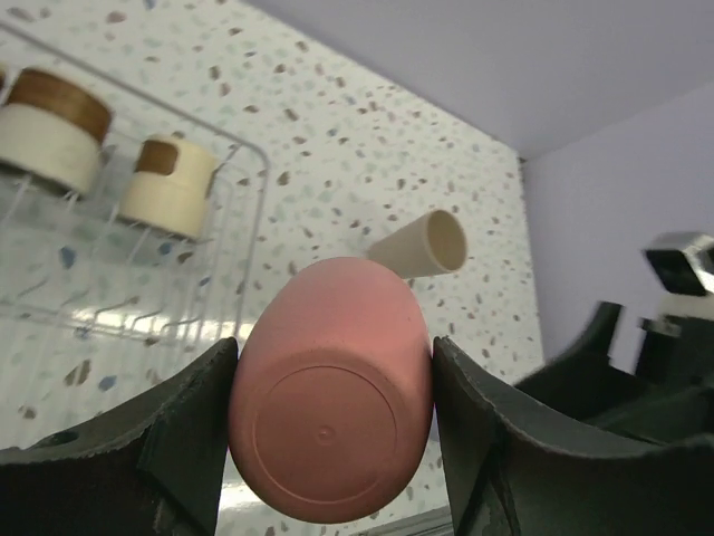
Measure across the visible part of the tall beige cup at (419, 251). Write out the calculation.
Real span ≈ 7.4 cm
Edges: (405, 226), (433, 275)
Apparent span = sqrt((433 - 405)^2 + (275 - 226)^2) = 56 px
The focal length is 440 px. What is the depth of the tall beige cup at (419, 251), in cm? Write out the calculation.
Depth = focal length * real span / apparent span = 440 * 7.4 / 56 = 58.1 cm
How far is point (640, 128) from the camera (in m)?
0.89
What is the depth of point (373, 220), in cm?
67.3
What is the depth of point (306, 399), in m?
0.11
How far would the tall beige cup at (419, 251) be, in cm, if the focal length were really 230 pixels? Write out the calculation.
Depth = focal length * real span / apparent span = 230 * 7.4 / 56 = 30.4 cm
